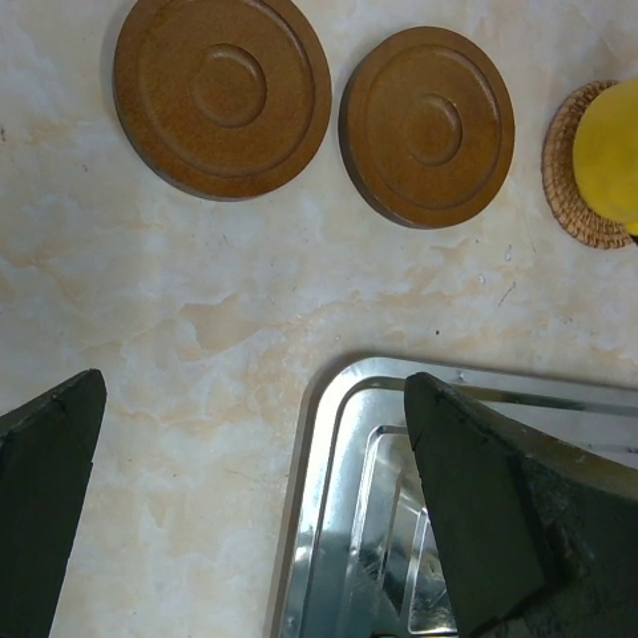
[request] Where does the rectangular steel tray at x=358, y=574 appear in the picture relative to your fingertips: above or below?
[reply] Below.
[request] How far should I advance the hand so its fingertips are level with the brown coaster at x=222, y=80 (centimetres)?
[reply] 17.2 cm.
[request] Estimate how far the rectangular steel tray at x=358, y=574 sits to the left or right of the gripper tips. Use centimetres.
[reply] Right 6.2 cm.
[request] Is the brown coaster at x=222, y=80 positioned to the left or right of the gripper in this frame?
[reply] Left.
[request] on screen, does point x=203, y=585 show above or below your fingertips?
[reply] Below.
